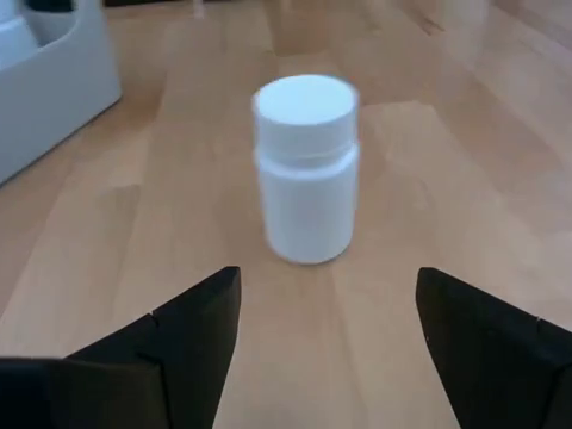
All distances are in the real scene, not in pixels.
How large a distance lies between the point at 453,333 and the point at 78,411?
0.243ft

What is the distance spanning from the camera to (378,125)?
247 millimetres

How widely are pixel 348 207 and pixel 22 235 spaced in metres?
0.16

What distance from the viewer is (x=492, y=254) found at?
0.552ft

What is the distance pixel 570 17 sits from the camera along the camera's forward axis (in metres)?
0.36

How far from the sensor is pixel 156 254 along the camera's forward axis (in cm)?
17.8

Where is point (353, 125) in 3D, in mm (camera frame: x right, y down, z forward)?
(23, -31, 134)

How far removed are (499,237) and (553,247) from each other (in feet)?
0.07

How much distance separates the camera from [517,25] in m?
0.36

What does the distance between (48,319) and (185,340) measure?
0.12m

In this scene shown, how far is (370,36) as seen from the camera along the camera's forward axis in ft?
1.17

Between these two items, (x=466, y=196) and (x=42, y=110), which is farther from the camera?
(x=42, y=110)

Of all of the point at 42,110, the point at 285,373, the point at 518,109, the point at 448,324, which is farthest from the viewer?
the point at 518,109

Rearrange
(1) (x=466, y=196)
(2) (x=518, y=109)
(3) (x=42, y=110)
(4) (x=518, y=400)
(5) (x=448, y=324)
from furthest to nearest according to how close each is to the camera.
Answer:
(2) (x=518, y=109) → (3) (x=42, y=110) → (1) (x=466, y=196) → (5) (x=448, y=324) → (4) (x=518, y=400)

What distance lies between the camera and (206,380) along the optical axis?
7.8 cm

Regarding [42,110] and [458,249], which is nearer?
[458,249]

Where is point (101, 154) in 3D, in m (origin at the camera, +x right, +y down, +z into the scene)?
(-0.115, -0.038, 0.240)

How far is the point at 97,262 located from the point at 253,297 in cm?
7.7

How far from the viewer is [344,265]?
168 millimetres

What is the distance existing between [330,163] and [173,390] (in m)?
0.09

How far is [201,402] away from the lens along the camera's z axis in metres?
0.07

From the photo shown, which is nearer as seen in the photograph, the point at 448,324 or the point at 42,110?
the point at 448,324

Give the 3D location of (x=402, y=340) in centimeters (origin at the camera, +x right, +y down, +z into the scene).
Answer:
(4.3, 4.6, 14.2)
